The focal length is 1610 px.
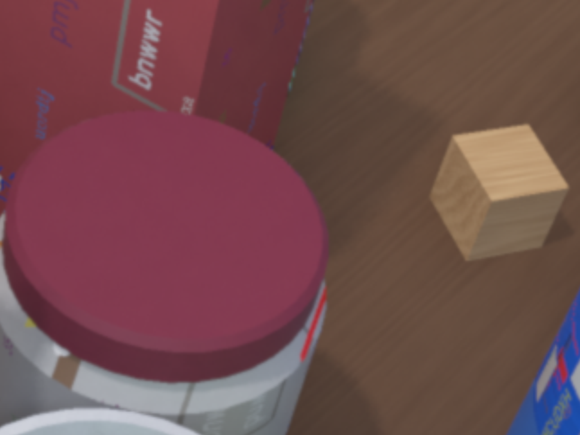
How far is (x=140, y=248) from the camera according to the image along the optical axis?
356 mm

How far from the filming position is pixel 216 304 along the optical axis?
0.350 m

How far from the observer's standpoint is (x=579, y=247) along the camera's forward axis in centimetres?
53.6

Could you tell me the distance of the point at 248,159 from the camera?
382mm

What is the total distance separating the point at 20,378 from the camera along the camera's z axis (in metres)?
0.362

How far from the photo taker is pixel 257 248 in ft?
1.192

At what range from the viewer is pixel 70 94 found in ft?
1.414
